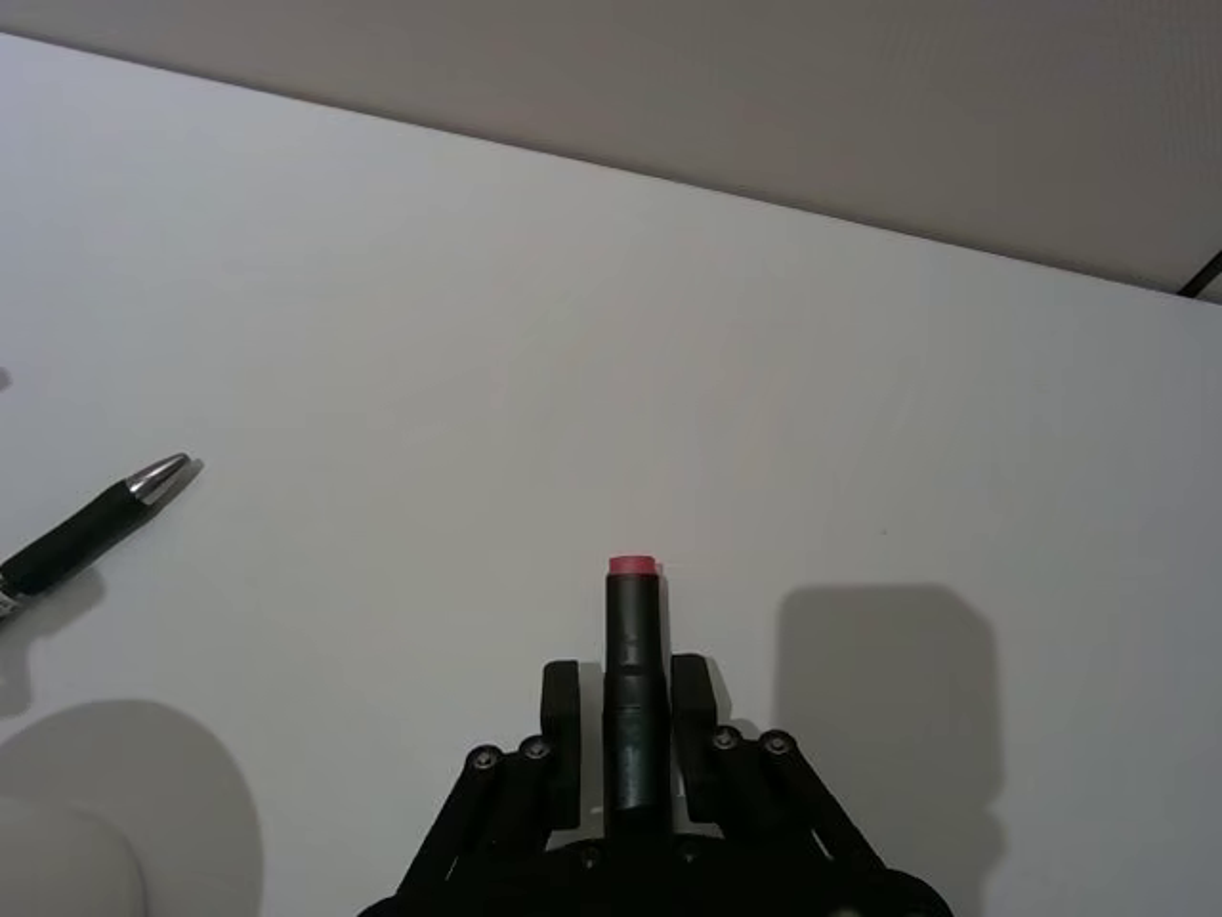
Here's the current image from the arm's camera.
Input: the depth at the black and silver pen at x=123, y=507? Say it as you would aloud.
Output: twenty-one centimetres
